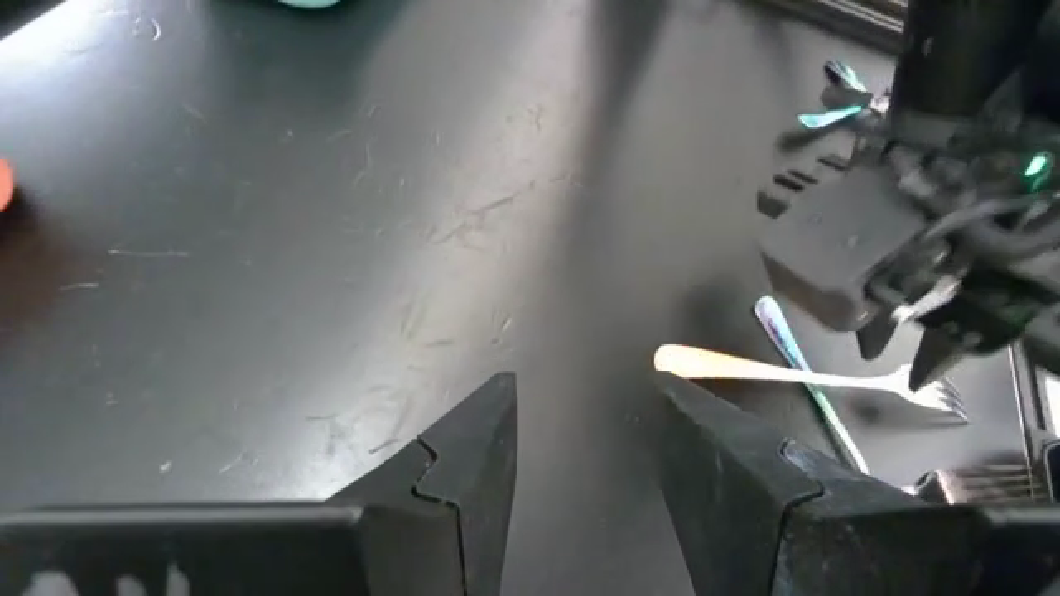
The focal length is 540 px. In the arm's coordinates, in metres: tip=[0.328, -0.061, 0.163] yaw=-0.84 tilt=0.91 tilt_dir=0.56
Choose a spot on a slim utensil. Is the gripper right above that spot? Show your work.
Slim utensil: at (767, 308)
Spot straight below the gripper: (487, 526)
Error right in the image ~ 0.171 m
Error up in the image ~ 0.132 m
Image right, in the arm's axes = (cos(yaw), sin(yaw)) = (cos(-0.84), sin(-0.84)) = (0.667, -0.745)
Image up, in the arm's axes = (-sin(yaw), cos(yaw)) = (0.745, 0.667)
Move = error right * image right + error up * image up = 0.171 * (0.667, -0.745) + 0.132 * (0.745, 0.667) = (0.212, -0.039) m
New position = tip + move = (0.328, -0.061) + (0.212, -0.039) = (0.540, -0.100) m
Distance to move = sqrt(0.212**2 + (-0.039)**2) = 0.216 m
Lined up (within 0.02 m)? 0.216 >= 0.02, so no
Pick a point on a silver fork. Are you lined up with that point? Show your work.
Silver fork: at (693, 363)
Spot straight below the gripper: (487, 526)
Error right in the image ~ 0.114 m
Error up in the image ~ 0.090 m
Image right, in the arm's axes = (cos(yaw), sin(yaw)) = (cos(-0.84), sin(-0.84)) = (0.667, -0.745)
Image up, in the arm's axes = (-sin(yaw), cos(yaw)) = (0.745, 0.667)
Move = error right * image right + error up * image up = 0.114 * (0.667, -0.745) + 0.090 * (0.745, 0.667) = (0.143, -0.025) m
New position = tip + move = (0.328, -0.061) + (0.143, -0.025) = (0.471, -0.086) m
Distance to move = sqrt(0.143**2 + (-0.025)**2) = 0.145 m
Lined up (within 0.02 m)? 0.145 >= 0.02, so no
